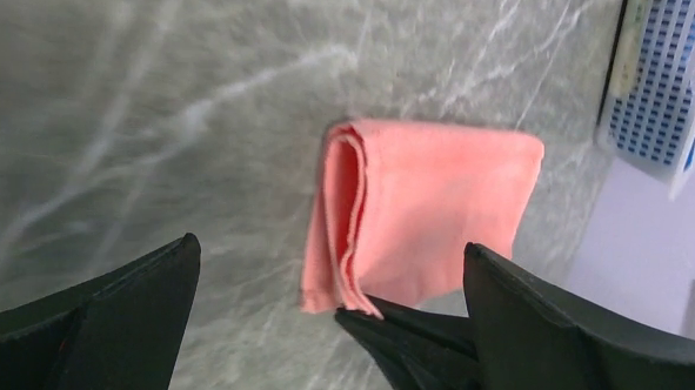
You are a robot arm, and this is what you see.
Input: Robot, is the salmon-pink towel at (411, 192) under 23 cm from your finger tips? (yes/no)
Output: Yes
